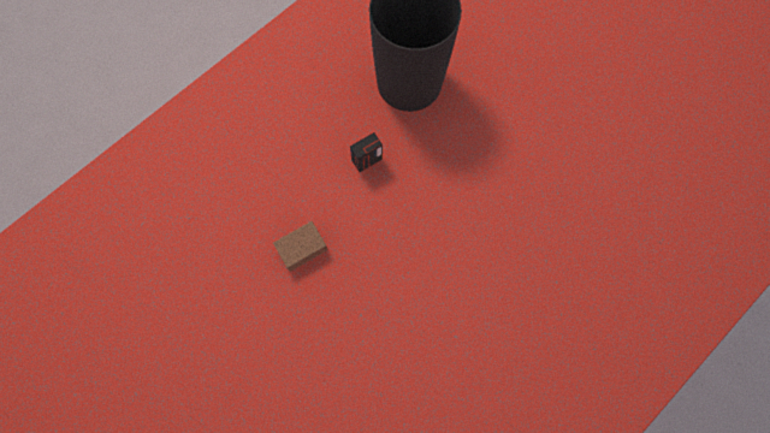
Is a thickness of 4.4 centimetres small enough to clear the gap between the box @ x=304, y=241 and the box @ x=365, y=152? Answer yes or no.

Yes.

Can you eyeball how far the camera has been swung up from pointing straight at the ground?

17 deg.

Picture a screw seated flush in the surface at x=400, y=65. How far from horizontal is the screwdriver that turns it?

2 deg.

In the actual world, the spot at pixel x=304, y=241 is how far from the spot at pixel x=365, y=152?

13.6 centimetres.

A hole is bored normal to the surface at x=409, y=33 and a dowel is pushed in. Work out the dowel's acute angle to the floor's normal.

87 deg.

